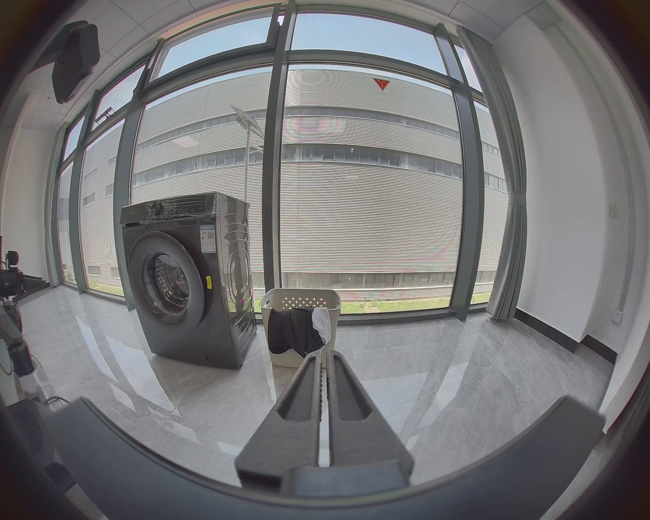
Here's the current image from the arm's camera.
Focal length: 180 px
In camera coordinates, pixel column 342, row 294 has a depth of 125 cm.
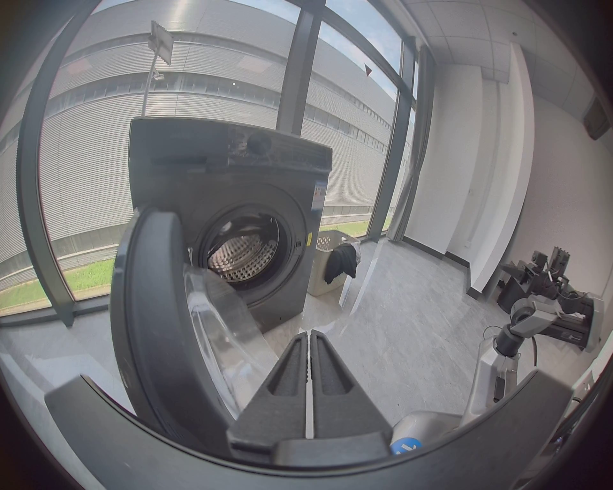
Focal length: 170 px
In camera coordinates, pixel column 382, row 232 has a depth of 243 cm.
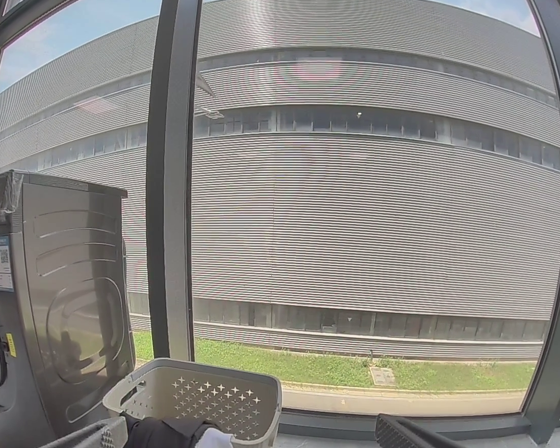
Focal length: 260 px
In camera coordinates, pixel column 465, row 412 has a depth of 75 cm.
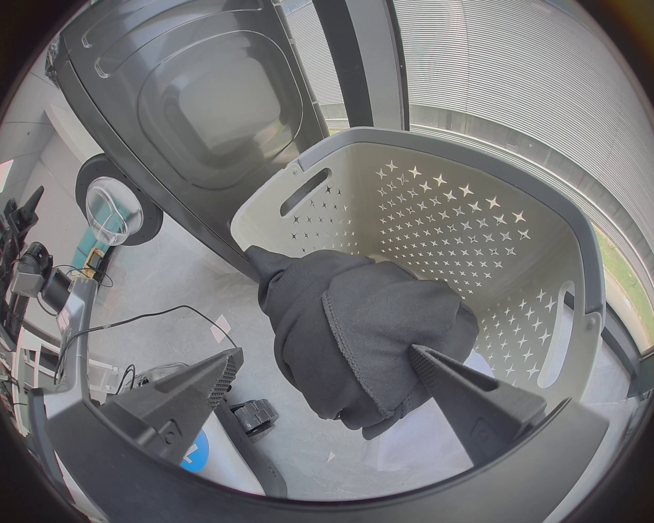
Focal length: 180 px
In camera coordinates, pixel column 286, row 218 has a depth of 27 cm.
